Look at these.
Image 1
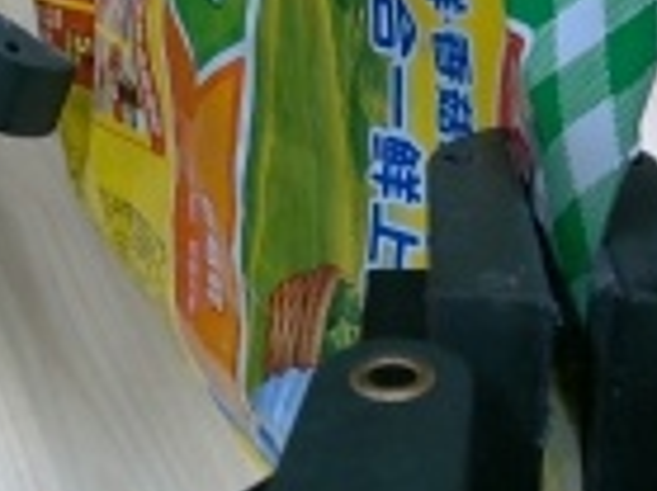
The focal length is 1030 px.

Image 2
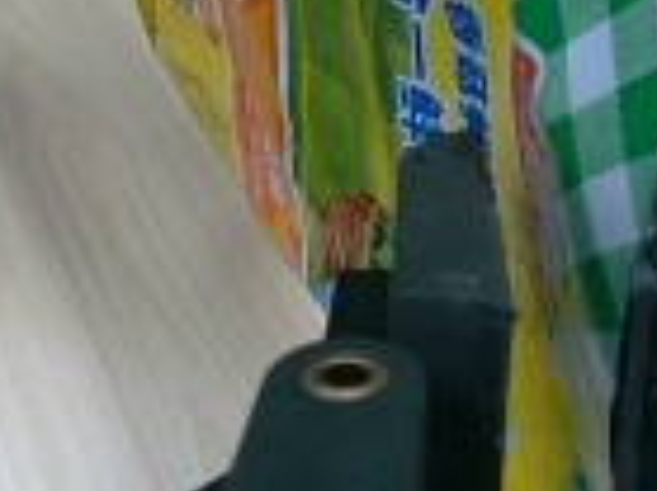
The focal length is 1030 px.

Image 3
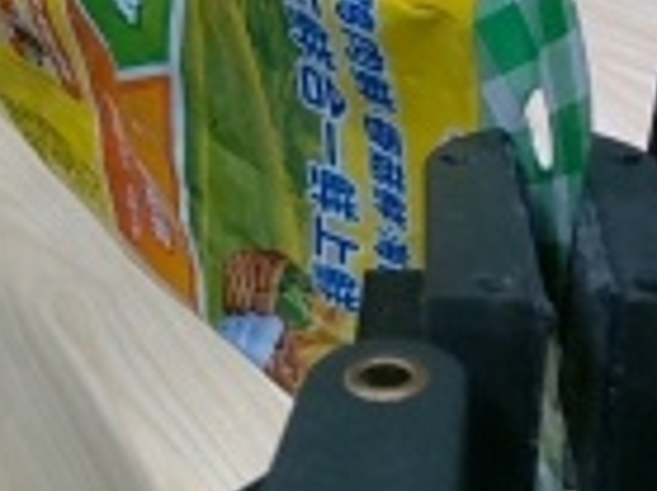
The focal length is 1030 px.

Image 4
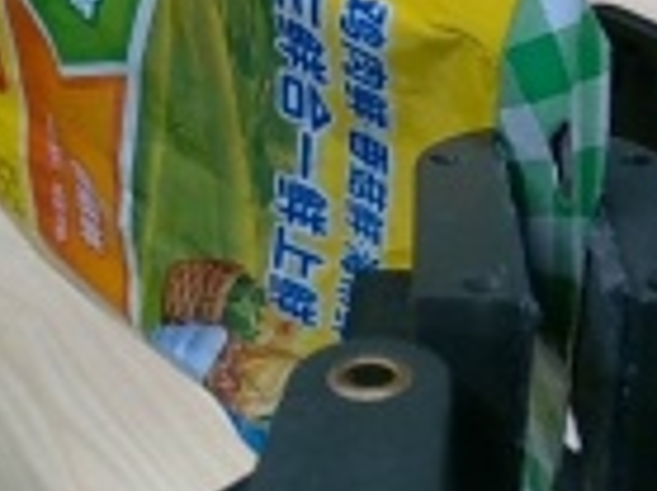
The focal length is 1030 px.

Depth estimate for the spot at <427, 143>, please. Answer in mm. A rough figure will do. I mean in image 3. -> 117 mm from the camera.
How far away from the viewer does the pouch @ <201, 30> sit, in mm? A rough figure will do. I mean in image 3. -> It's about 155 mm away.
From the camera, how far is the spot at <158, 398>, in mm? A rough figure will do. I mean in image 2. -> It's 281 mm away.
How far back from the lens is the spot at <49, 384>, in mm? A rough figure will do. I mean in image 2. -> 289 mm or so.
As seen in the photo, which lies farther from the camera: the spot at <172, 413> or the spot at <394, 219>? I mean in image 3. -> It would be the spot at <172, 413>.
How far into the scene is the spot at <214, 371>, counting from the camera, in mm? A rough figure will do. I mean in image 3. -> Estimated at 340 mm.
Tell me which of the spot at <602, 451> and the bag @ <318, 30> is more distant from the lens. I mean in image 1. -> The bag @ <318, 30>.
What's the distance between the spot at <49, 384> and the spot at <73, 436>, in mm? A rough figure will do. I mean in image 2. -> About 18 mm.
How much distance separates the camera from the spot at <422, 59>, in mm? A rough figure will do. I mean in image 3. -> Estimated at 108 mm.
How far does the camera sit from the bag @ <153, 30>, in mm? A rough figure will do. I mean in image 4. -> Close to 149 mm.
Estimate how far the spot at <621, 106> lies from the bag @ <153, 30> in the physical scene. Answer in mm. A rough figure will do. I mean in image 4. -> ~73 mm
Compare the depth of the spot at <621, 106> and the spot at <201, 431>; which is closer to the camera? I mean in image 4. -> The spot at <621, 106> is closest.
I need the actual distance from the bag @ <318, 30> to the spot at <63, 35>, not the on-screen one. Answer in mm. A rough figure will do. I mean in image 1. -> Estimated: 110 mm.
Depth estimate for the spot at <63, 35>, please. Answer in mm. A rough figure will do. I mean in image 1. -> Around 231 mm.
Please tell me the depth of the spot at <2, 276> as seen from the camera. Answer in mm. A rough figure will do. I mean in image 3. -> 395 mm, roughly.
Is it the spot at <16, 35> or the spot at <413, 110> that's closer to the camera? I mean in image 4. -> The spot at <413, 110>.
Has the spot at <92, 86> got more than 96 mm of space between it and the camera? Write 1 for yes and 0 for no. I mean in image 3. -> 1
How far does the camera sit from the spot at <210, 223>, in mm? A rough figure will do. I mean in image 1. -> 186 mm from the camera.
